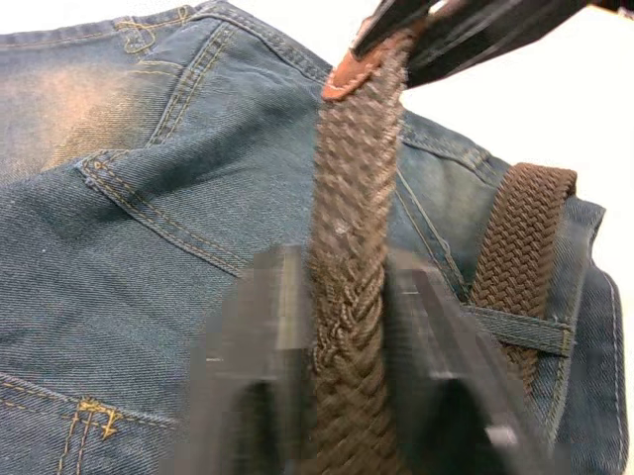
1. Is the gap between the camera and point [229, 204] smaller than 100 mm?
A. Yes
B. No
B
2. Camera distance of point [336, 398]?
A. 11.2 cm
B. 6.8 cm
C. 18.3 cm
B
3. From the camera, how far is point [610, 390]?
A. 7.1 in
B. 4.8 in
A
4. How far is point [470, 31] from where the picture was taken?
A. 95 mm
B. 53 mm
A
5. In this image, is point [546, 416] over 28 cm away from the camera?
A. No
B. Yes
A
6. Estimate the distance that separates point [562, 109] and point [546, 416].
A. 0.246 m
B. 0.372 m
A
